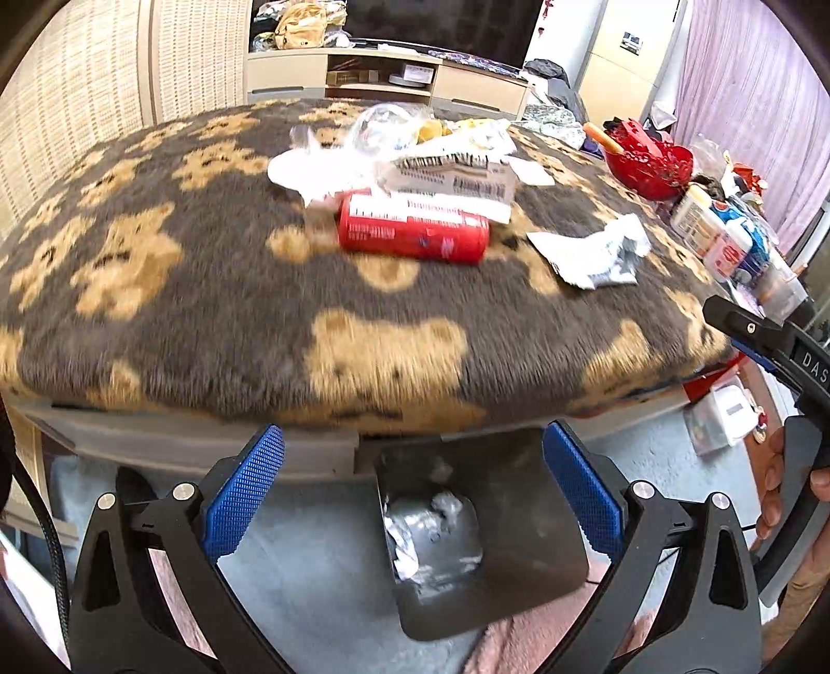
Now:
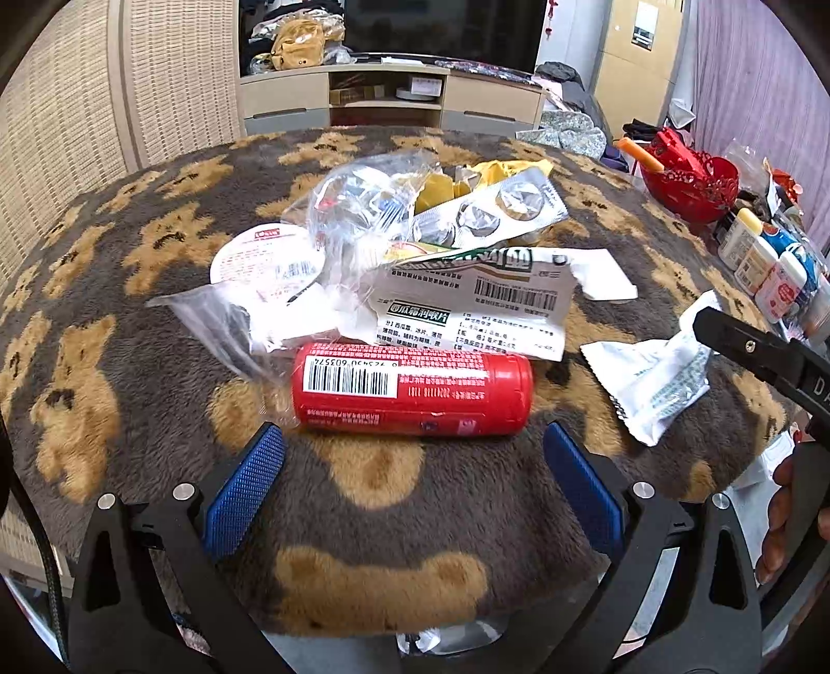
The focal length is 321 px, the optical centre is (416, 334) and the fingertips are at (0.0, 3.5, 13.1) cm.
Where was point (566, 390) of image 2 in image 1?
[515, 252]
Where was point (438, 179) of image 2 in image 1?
[432, 124]
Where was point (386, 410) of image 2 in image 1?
[399, 228]
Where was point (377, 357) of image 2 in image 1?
[395, 202]
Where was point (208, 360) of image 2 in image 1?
[265, 217]
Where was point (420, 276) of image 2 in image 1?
[419, 175]
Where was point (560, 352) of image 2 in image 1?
[507, 216]
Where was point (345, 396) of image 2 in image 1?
[374, 219]
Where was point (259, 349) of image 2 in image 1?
[314, 201]
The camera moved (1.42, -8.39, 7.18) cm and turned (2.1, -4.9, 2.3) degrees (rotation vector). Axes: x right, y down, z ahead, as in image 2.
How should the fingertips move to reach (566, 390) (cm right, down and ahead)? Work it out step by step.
Match in image 1: (515, 252)
Lens distortion: too large to triangulate
Depth ≈ 14.7 cm
Right of the camera ≈ 7.6 cm
Down from the camera ≈ 2.8 cm
From the fingertips = (right, down, depth) - fingertips = (7.6, 2.8, 14.7) - (0.0, 3.5, 13.1) = (7.6, -0.7, 1.6) cm
Between the fingers? no
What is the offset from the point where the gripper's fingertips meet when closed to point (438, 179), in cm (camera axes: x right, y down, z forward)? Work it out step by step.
Match in image 1: (432, 124)
Lens distortion: too large to triangulate
Depth ≈ 15.8 cm
Right of the camera ≈ 1.2 cm
Down from the camera ≈ -8.3 cm
From the fingertips = (right, down, depth) - fingertips = (1.2, -8.3, 15.8) - (0.0, 3.5, 13.1) = (1.2, -11.8, 2.7) cm
Between the fingers? no
